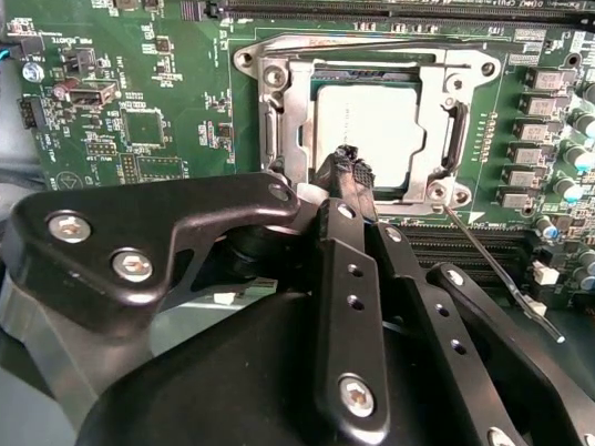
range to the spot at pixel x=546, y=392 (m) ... 0.08
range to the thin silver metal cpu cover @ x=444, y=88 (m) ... 0.16
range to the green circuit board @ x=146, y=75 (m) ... 0.18
